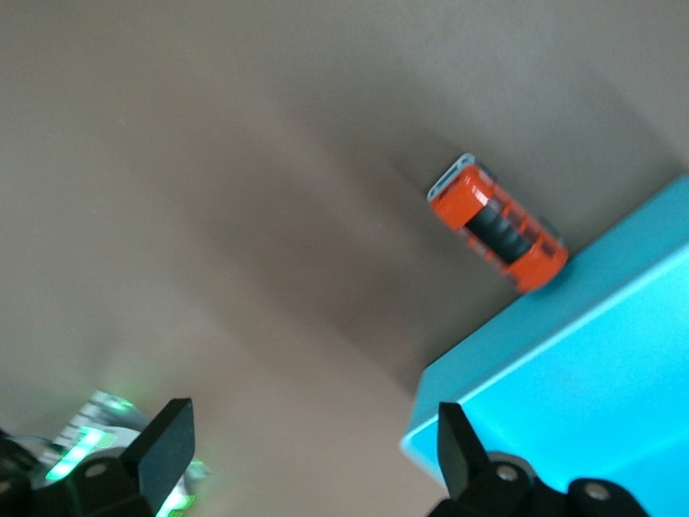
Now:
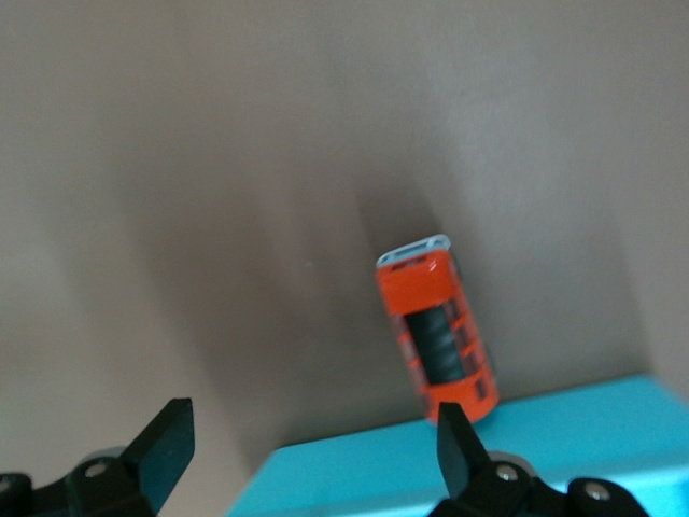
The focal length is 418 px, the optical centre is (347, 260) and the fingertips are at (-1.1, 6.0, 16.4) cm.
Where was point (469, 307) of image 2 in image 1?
[510, 195]
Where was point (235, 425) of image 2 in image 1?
[386, 367]
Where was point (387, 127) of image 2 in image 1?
[385, 98]
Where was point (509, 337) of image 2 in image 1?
[555, 202]
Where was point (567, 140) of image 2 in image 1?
[525, 31]
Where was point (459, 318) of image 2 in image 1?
[505, 207]
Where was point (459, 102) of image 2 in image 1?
[428, 50]
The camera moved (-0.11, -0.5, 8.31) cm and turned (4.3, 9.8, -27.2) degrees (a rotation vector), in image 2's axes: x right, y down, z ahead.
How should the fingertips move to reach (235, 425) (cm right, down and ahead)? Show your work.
Same point in image 1: (386, 367)
Lens distortion: small
With the camera's turn undone = (386, 367) rotated by (-4.3, -9.8, 27.2) degrees = (255, 390)
Shift in y = 390 - 425 = -35 px
Pixels from centre = 390 - 260 = 130 px
Depth = (focal length * move down - pixels from centre * move ahead) / shift = (418 * (-0.5) - 130 * 8.31) / (-35) = (-209 - 1080.3) / (-35) = -1289.3 / (-35) = 36.8 cm
Right of the camera: about -10.0 cm
Down from the camera: about 14.7 cm
From the fingertips = (right, down, depth) - fingertips = (-10.0, 14.7, 36.8) - (-1.1, 6.0, 16.4) = (-8.9, 8.7, 20.4) cm
Would the fingertips close on that exact spot? no
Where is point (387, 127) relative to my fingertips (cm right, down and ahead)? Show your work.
Same point in image 1: (385, 98)
Lens distortion: small
With the camera's turn undone = (385, 98) rotated by (-4.3, -9.8, 27.2) degrees = (376, 152)
Shift in y = 152 - 127 = 25 px
Pixels from centre = 152 - 260 = -108 px
Depth = (focal length * move down - pixels from centre * move ahead) / shift = (418 * (-0.5) - (-108) * 8.31) / 25 = (-209 - (-897.48)) / 25 = 688.48 / 25 = 27.5 cm
Right of the camera = (x - centre x) * depth / focal length = (387 - 347) * 27.5 / 418 = 2.6 cm
Down from the camera = (y - centre y) * depth / focal length = (127 - 260) * 27.5 / 418 = -8.8 cm
From the fingertips = (right, down, depth) - fingertips = (2.6, -8.8, 27.5) - (-1.1, 6.0, 16.4) = (3.7, -14.8, 11.1) cm
Would the fingertips close on that exact spot? no
